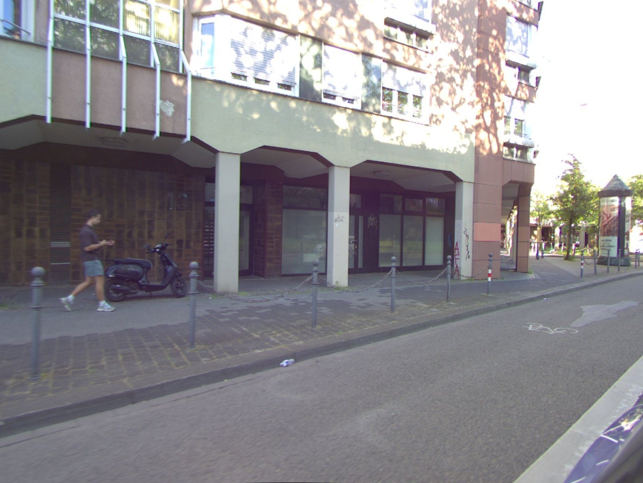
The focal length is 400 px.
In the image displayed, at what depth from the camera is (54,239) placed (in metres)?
9.12

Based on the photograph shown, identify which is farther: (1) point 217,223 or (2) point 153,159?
(2) point 153,159

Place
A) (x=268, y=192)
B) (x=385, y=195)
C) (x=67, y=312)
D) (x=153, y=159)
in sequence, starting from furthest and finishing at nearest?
1. (x=385, y=195)
2. (x=268, y=192)
3. (x=153, y=159)
4. (x=67, y=312)

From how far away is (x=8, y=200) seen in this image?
862 cm

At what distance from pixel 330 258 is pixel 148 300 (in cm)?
477

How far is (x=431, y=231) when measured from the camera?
1650 cm

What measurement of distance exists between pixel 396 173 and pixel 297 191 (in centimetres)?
394

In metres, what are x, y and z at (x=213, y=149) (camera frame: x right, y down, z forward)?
(-2.46, -2.01, 8.88)

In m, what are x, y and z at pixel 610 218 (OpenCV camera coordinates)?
(17.15, -1.31, 25.09)

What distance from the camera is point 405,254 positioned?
1579 cm

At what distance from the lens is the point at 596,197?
27734 mm

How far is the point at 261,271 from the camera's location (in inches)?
487

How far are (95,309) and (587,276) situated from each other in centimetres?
1678

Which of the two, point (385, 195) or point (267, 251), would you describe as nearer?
point (267, 251)

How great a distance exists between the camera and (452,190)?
55.4ft

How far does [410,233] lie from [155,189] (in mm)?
9668

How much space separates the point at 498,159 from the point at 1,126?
1380cm

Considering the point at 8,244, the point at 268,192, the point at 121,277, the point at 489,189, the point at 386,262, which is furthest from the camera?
the point at 386,262

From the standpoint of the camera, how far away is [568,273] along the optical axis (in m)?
16.3

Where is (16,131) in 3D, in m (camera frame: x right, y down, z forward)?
(-6.14, -2.12, 7.60)

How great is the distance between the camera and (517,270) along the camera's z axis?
16.9 meters

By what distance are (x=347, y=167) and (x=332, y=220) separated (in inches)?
113

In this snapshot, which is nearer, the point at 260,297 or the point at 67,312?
the point at 67,312
